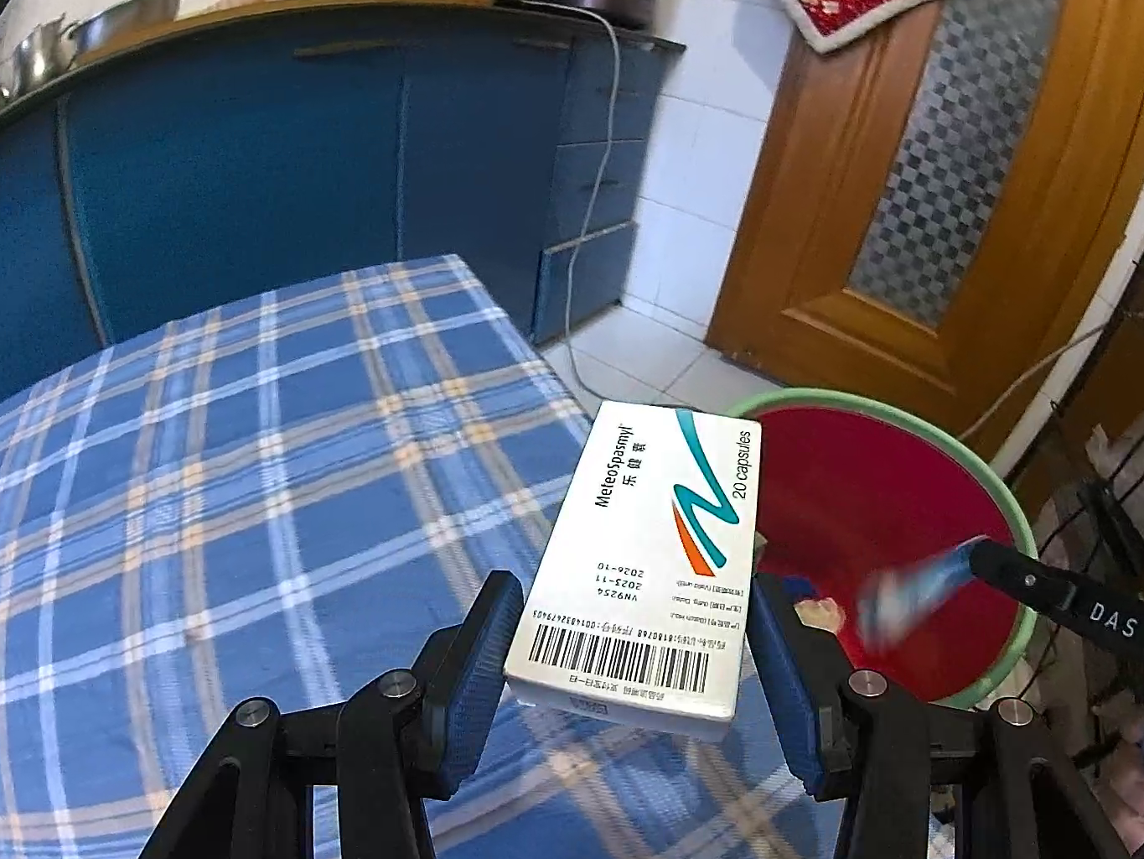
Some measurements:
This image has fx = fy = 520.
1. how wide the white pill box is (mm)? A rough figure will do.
about 48 mm
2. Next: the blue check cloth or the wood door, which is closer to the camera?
the blue check cloth
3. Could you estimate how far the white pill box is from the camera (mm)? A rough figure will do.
about 120 mm
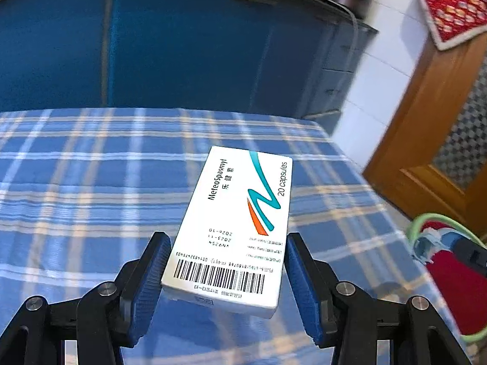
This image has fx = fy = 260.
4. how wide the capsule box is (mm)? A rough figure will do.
about 48 mm
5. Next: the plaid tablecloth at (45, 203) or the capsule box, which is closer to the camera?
the capsule box
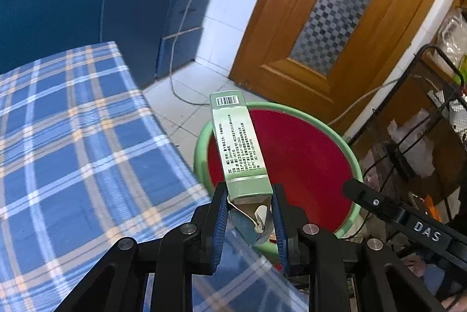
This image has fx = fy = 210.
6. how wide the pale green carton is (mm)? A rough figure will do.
about 25 mm
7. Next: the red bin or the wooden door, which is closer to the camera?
the red bin
